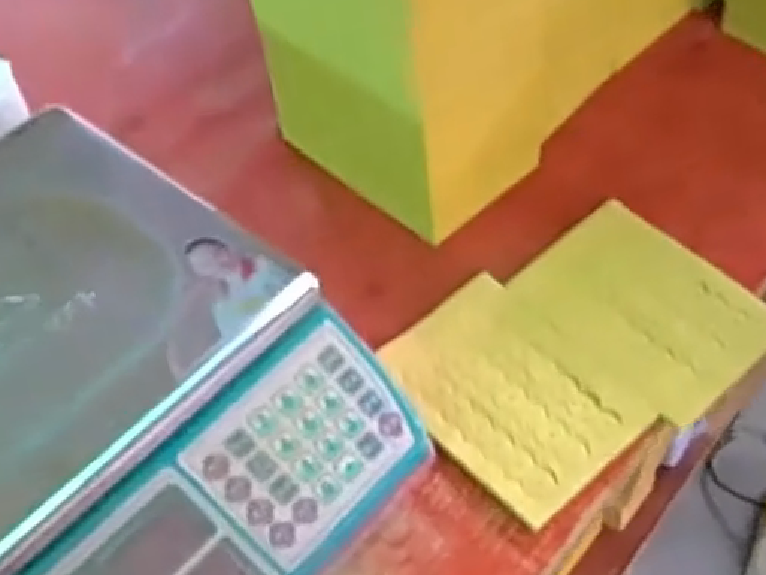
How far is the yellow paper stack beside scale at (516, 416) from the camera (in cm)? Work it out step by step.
Edge pixels: (429, 314), (595, 479)
Actual size: about 15.2 cm
Size in the image = sqrt((595 - 429)^2 + (479 - 314)^2) = 234 px
Focal length: about 940 px
Distance = focal length * actual size / size in the image = 940 * 15.2 / 234 = 61.1 cm
